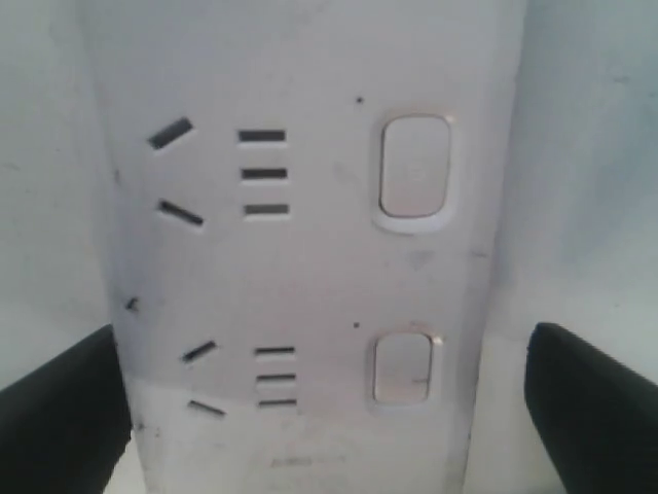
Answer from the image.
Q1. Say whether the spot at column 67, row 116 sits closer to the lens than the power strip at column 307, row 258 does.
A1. No.

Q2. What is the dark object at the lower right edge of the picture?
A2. A gripper finger

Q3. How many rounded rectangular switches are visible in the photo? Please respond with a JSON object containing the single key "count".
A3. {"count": 2}

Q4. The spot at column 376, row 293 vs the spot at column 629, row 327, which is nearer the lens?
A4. The spot at column 376, row 293.

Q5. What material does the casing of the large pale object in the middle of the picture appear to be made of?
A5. The casing appears to be made of hard plastic.

